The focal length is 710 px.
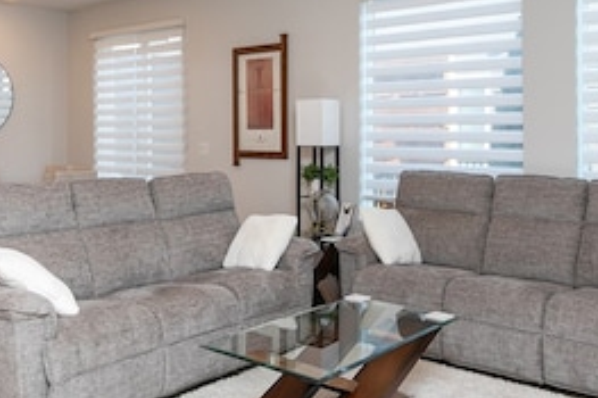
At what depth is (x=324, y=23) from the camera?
565 centimetres

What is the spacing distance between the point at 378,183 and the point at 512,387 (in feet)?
6.86

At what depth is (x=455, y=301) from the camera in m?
4.01

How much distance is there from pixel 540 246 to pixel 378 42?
6.66 feet

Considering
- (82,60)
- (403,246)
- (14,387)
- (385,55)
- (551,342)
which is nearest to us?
(14,387)

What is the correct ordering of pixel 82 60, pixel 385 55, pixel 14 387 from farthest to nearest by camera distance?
pixel 82 60
pixel 385 55
pixel 14 387

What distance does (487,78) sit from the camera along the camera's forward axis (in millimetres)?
4903

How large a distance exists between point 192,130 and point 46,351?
3966 millimetres

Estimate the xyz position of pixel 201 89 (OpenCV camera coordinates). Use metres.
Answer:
(-0.93, -1.03, 6.53)

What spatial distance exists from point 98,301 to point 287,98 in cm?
287

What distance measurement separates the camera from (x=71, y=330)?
3023 mm

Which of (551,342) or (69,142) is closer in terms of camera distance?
(551,342)

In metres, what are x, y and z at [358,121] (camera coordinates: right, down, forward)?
(0.45, -0.61, 5.53)

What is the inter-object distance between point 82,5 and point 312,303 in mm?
4619

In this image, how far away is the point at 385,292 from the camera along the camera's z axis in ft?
14.0

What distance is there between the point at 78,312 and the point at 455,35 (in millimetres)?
3269

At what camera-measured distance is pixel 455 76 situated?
16.5 feet

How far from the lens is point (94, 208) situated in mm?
3951

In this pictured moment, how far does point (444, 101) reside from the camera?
16.7ft

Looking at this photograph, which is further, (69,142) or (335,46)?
(69,142)

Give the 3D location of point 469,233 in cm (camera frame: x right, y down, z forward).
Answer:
(105, 20, 453)

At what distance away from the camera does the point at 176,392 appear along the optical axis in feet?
11.4
